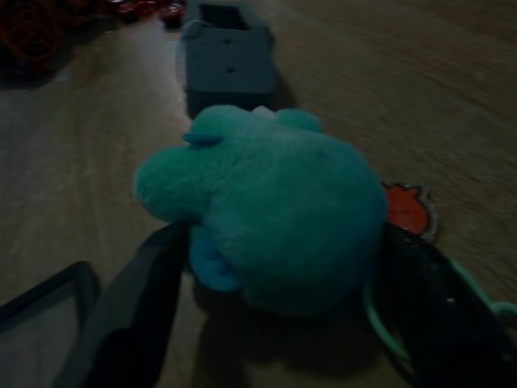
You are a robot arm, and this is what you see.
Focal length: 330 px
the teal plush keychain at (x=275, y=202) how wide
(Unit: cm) I'd put it at 6.2 centimeters.
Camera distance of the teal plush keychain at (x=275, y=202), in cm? It's about 9.0 centimeters away.
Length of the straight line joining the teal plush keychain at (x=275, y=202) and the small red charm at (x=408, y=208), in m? About 0.075 meters, straight-line.
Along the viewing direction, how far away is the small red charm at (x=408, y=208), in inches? The depth is 5.4 inches.
